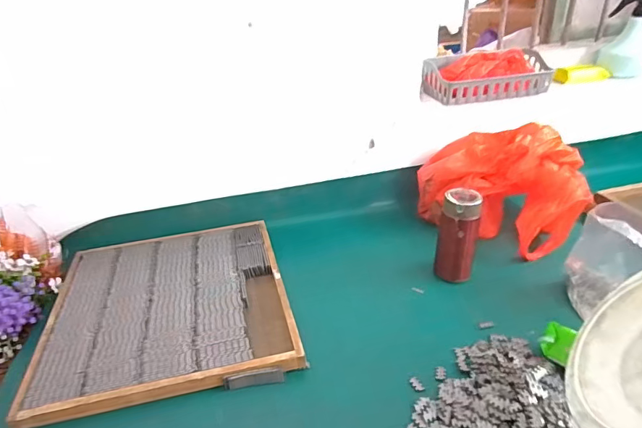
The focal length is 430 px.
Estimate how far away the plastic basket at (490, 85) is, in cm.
97.0
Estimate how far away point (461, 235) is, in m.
0.719
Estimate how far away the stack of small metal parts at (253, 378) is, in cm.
60.2
